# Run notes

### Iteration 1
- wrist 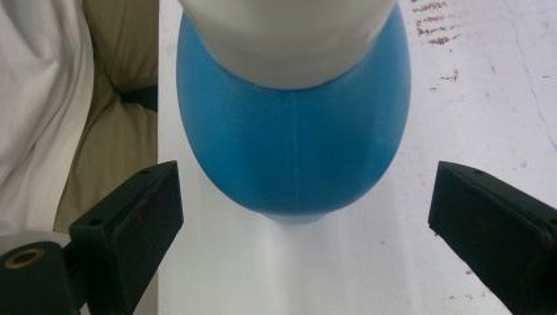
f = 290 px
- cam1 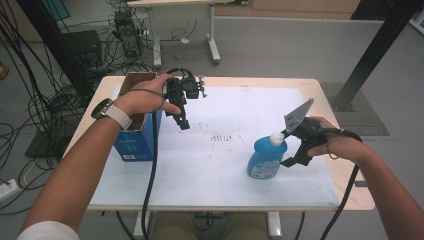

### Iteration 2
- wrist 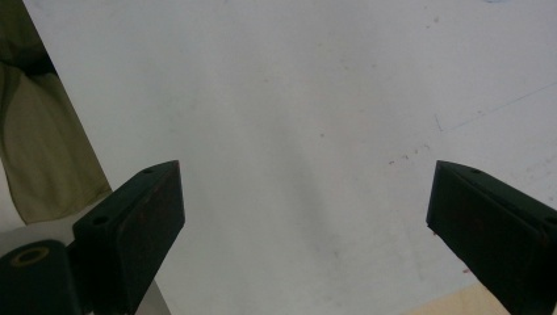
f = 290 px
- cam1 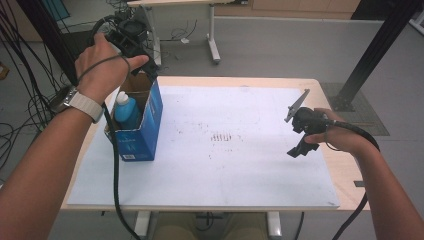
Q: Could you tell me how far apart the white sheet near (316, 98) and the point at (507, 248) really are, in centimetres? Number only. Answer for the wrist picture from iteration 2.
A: 16.5
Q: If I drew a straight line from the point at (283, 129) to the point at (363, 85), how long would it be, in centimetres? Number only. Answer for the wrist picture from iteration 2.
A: 6.9
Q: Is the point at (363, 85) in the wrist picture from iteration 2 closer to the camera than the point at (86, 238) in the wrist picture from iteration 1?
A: no
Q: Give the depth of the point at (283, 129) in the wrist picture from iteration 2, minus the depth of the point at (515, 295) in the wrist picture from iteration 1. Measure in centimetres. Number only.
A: 15.0
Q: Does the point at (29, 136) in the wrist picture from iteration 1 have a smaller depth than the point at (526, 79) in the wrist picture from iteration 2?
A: no
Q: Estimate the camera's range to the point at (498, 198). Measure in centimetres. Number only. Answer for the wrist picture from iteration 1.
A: 7.1
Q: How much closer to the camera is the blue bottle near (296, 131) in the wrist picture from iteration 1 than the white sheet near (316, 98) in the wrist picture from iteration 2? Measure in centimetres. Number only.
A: 16.6
